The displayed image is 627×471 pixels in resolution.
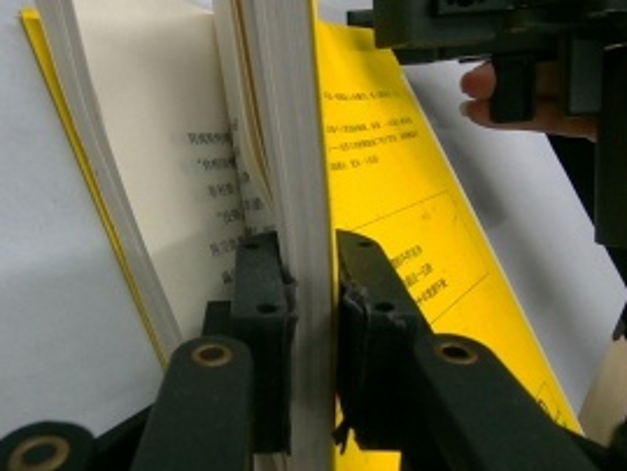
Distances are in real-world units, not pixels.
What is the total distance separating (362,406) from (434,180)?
133mm

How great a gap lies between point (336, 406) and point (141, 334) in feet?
0.14

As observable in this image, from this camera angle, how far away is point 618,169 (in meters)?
0.21

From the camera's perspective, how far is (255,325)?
72 mm

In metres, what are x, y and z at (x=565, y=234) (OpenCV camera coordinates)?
(0.180, -0.001, 0.382)

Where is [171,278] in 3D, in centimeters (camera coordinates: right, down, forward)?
(-2.9, 0.9, 10.0)

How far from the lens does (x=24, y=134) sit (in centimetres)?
9.7

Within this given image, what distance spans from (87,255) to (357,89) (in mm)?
114

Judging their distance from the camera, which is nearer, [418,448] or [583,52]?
[418,448]

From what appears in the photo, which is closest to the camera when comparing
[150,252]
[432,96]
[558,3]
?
[150,252]

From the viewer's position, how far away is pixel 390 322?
73 mm

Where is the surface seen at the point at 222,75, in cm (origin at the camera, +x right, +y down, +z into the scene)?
(-2.2, -3.8, 11.9)

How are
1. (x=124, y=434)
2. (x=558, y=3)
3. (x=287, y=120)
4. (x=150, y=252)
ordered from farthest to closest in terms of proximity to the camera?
1. (x=558, y=3)
2. (x=150, y=252)
3. (x=287, y=120)
4. (x=124, y=434)

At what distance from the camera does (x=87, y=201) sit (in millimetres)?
102

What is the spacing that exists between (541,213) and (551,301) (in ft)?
0.27

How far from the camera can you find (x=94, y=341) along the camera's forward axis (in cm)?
9.2

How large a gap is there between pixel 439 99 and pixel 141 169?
0.23 meters

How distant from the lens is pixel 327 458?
0.286 feet

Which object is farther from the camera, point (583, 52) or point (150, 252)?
point (583, 52)

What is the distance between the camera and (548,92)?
244 mm

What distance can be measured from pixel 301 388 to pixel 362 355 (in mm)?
17

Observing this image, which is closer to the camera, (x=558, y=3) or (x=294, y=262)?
(x=294, y=262)

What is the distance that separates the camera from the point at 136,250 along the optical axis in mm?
103
